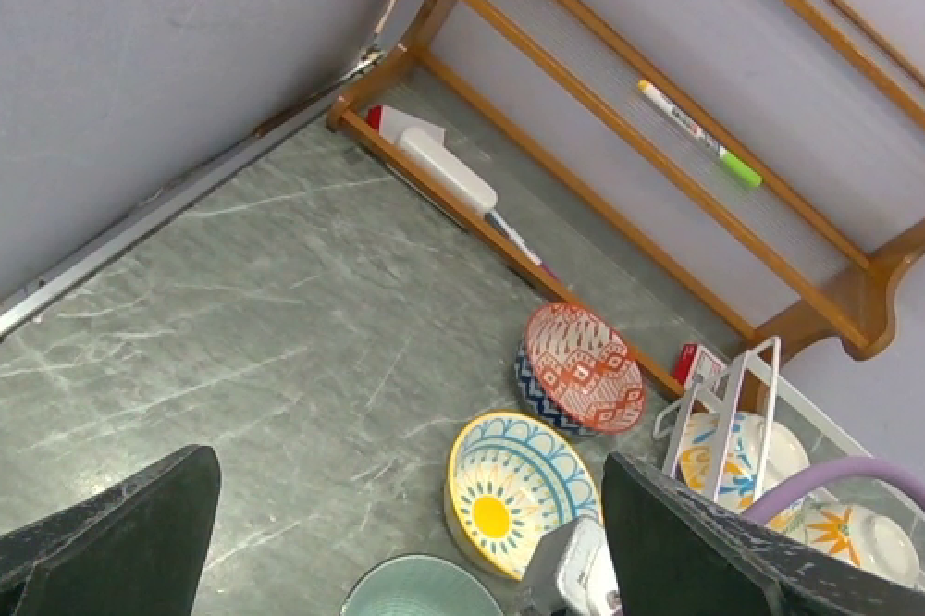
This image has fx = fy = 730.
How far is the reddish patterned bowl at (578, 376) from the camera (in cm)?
58.0
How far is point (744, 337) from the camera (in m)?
0.79
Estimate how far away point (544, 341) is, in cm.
60.9
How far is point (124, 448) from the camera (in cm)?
41.9
